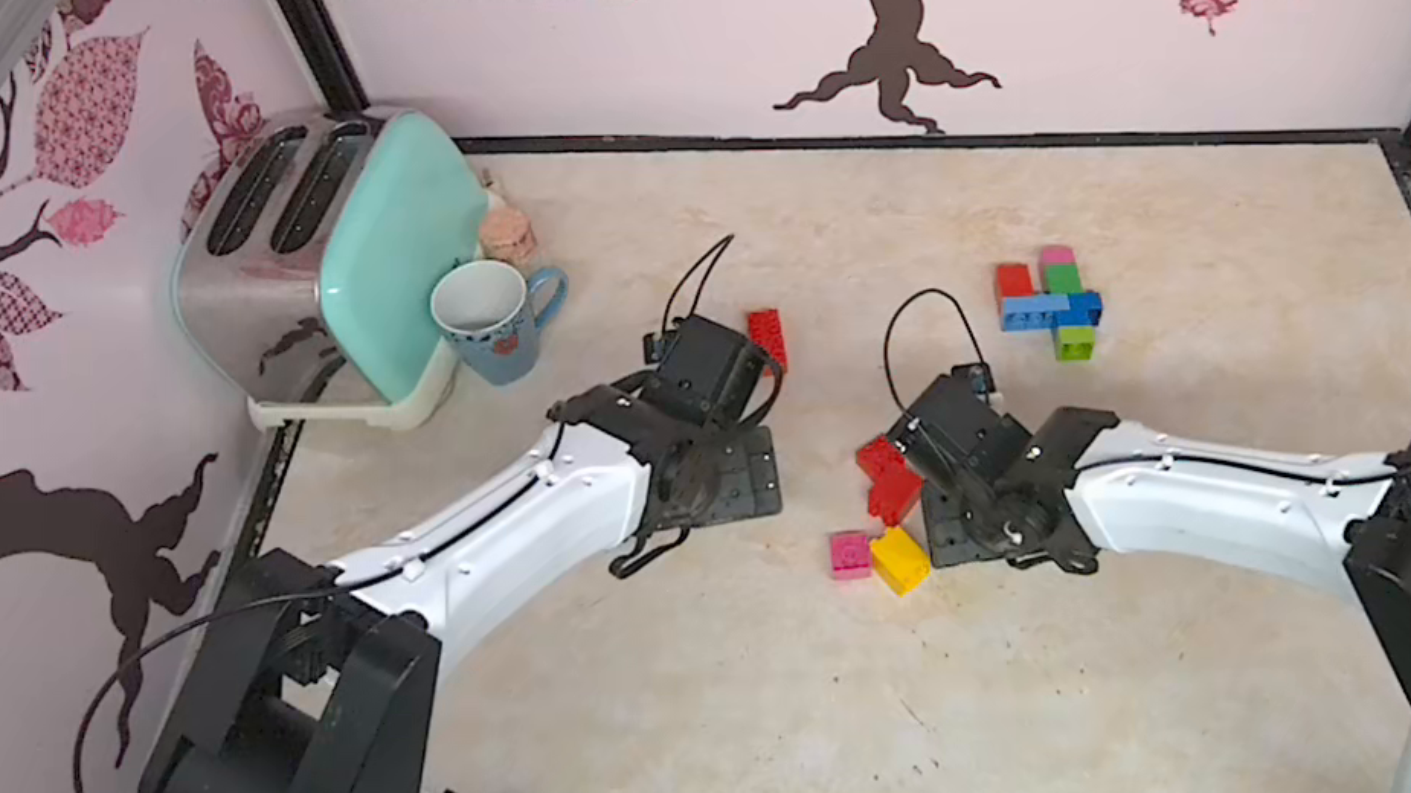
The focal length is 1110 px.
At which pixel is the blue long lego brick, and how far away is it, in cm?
(1051, 310), 105.8 cm
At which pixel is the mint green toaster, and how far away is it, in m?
(307, 261), 0.913 m
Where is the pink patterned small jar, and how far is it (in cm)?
(505, 235), 101.0 cm
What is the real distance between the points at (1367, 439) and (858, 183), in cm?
56.3
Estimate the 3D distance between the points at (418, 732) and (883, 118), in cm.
89.3
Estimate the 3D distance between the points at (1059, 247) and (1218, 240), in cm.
16.9
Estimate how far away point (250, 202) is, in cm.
97.2
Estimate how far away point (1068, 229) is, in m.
1.161
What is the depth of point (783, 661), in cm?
87.5
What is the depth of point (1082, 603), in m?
0.908
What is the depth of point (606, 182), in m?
1.224
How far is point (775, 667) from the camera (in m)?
0.871
